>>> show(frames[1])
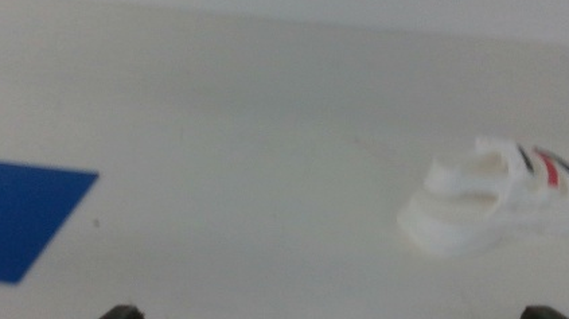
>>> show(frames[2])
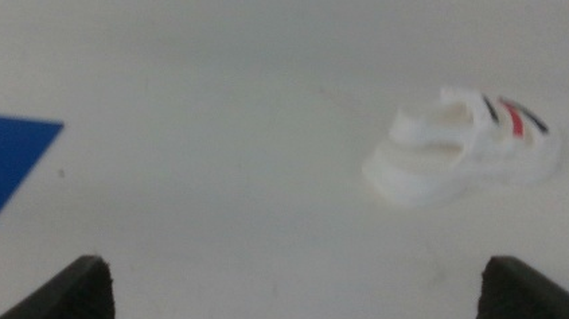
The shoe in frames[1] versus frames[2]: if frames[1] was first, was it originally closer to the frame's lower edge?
yes

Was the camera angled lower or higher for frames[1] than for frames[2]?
higher

